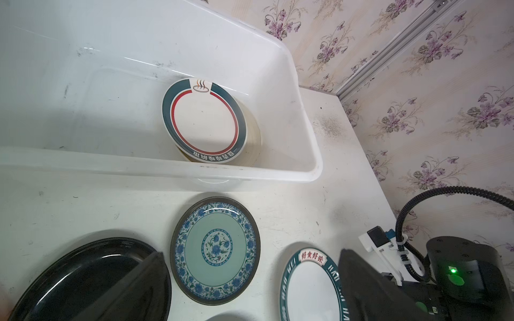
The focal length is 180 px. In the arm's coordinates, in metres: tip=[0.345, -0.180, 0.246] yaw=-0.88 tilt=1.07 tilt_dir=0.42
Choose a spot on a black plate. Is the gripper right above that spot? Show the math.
Black plate: at (86, 272)
Spot straight below the gripper: (187, 268)
Offset right in the picture ≈ -0.118 m
Offset up in the picture ≈ -0.005 m
Picture right, in the arm's axes = (cos(yaw), sin(yaw)) = (cos(-0.88), sin(-0.88)) = (0.637, -0.771)
Picture up, in the arm's axes = (-sin(yaw), cos(yaw)) = (0.771, 0.637)
Move = offset right · picture right + offset up · picture up = -0.118 · (0.637, -0.771) + (-0.005) · (0.771, 0.637) = (-0.079, 0.088) m
Target = tip + move = (0.345, -0.180) + (-0.079, 0.088) = (0.266, -0.092) m
Length of the move = √((-0.079)² + 0.088²) = 0.118 m
Lined up (within 0.02 m)? 0.118 ≥ 0.02, so no
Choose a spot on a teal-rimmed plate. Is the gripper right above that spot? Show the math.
Teal-rimmed plate: at (311, 297)
Spot straight below the gripper: (187, 268)
Offset right in the picture ≈ 0.243 m
Offset up in the picture ≈ -0.042 m
Picture right, in the arm's axes = (cos(yaw), sin(yaw)) = (cos(-0.88), sin(-0.88)) = (0.637, -0.771)
Picture up, in the arm's axes = (-sin(yaw), cos(yaw)) = (0.771, 0.637)
Move = offset right · picture right + offset up · picture up = 0.243 · (0.637, -0.771) + (-0.042) · (0.771, 0.637) = (0.122, -0.214) m
Target = tip + move = (0.345, -0.180) + (0.122, -0.214) = (0.467, -0.394) m
Length of the move = √(0.122² + (-0.214)²) = 0.246 m
Lined up (within 0.02 m)? 0.246 ≥ 0.02, so no
